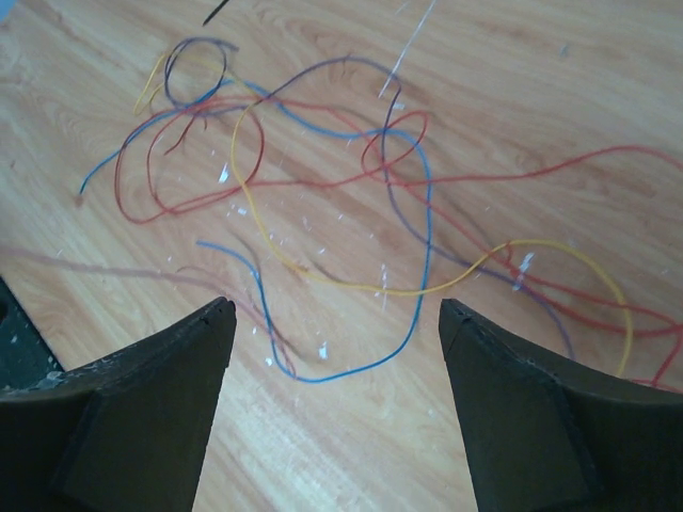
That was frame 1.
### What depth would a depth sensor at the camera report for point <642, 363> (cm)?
23.1 centimeters.

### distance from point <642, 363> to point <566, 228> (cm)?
8.8 centimeters.

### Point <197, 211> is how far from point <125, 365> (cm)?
29.8 centimeters.

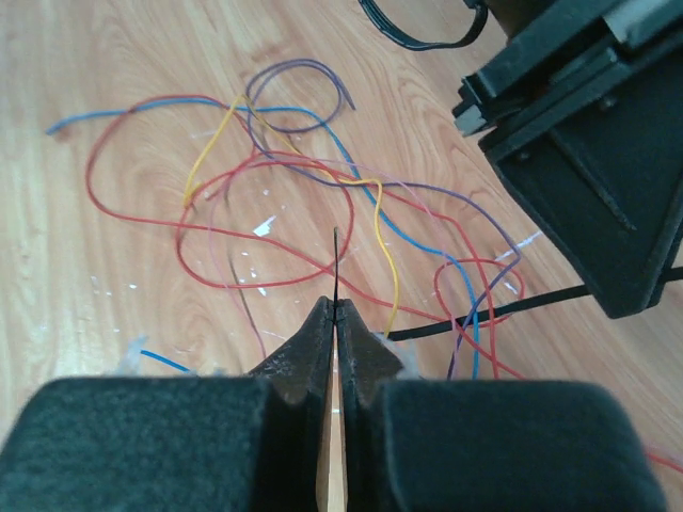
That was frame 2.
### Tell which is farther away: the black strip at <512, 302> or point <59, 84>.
Point <59, 84>.

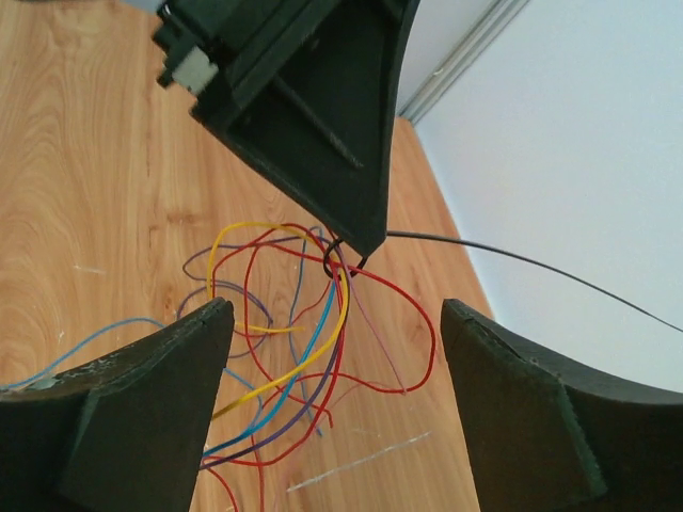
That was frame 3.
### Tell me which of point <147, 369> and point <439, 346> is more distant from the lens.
Point <439, 346>.

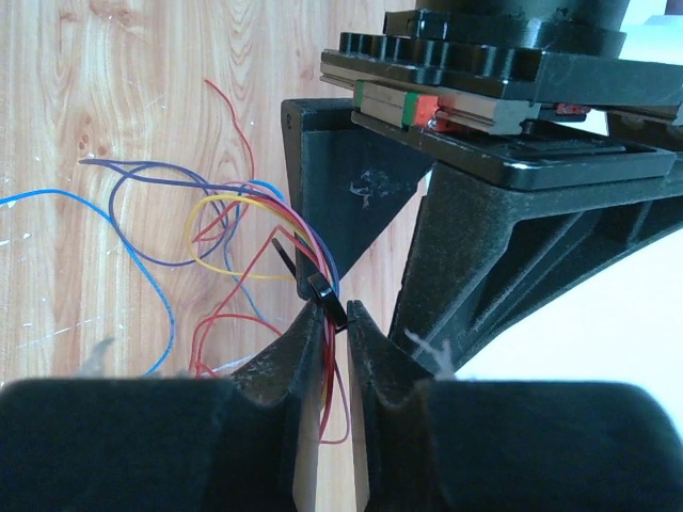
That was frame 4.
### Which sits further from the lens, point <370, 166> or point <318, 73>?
Point <318, 73>.

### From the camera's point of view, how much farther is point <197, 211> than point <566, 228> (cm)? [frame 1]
10.3 centimeters.

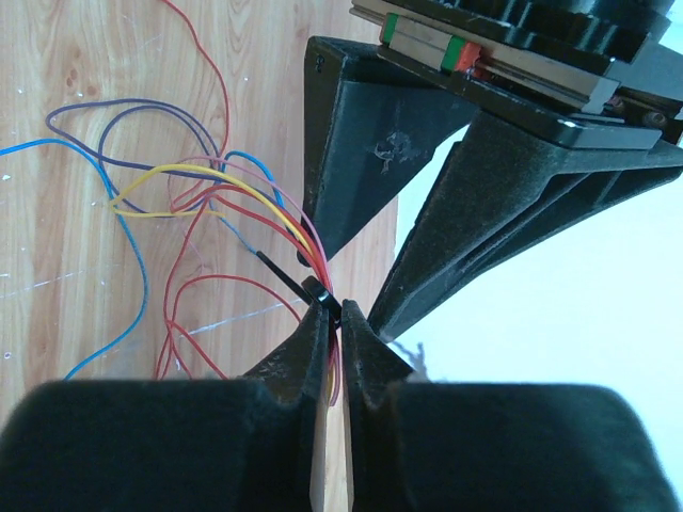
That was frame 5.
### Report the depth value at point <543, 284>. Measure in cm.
51.1 centimeters.

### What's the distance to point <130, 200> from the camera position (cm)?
25.3 centimeters.

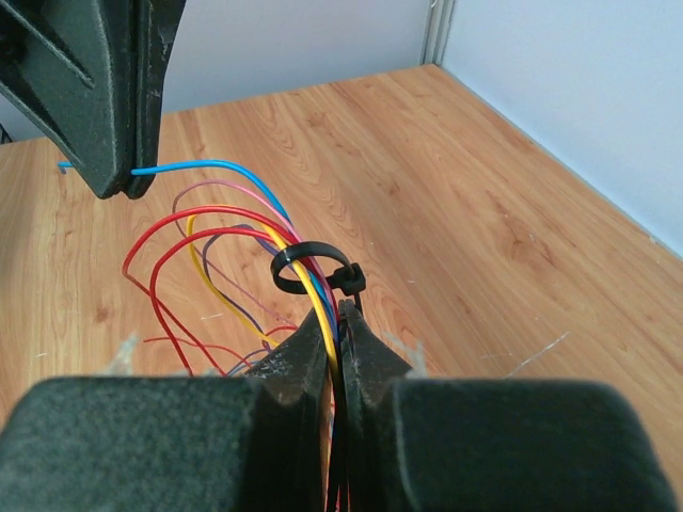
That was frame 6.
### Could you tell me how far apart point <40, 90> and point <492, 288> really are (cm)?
39.7 centimeters.

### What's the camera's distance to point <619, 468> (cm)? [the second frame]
3.0 centimeters.

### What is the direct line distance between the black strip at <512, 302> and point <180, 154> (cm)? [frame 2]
24.5 centimeters.

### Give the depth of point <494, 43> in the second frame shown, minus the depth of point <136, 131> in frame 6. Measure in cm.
21.4 centimeters.

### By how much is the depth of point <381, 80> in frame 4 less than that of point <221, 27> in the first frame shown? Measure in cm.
30.6 centimeters.

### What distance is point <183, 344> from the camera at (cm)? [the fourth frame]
28.6 centimeters.

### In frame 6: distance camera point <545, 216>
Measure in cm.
50.1 centimeters.

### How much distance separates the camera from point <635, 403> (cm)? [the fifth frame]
3.3 centimeters.

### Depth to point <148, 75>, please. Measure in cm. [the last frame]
13.9 centimeters.

